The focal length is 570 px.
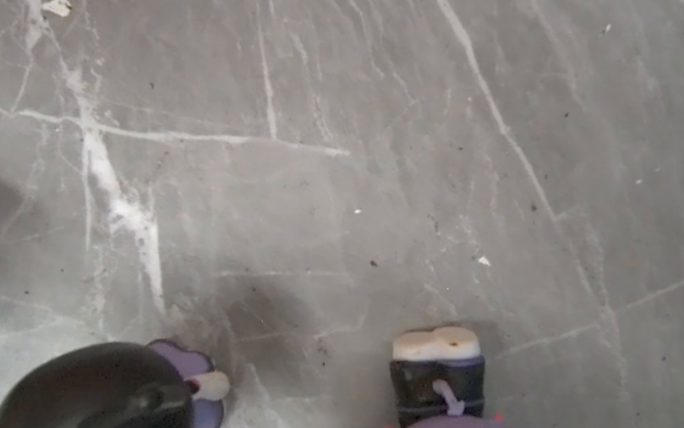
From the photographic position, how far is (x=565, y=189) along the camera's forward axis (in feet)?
0.493

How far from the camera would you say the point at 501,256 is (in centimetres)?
14.9

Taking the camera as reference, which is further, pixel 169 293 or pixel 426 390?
pixel 169 293

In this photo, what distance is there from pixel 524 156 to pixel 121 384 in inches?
4.34

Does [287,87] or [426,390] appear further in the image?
[287,87]

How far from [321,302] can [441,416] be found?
0.144 feet

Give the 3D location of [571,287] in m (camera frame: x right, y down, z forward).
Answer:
(0.062, 0.018, 0.147)

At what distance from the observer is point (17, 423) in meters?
0.104

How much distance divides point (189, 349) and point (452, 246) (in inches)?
2.94

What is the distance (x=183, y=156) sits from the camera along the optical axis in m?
0.161

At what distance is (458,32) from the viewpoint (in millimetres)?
159

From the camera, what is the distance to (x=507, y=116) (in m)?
0.154

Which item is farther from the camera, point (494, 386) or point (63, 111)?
point (63, 111)

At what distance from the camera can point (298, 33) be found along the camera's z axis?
163mm

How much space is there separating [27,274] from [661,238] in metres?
0.171

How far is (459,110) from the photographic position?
0.156 meters

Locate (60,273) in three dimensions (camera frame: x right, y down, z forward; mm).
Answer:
(-75, 15, 160)

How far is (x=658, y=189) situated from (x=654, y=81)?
28 millimetres

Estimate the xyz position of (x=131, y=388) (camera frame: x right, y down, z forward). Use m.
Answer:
(-0.038, 0.030, 0.107)

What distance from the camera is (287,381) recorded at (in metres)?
0.150

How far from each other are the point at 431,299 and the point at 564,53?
0.074m
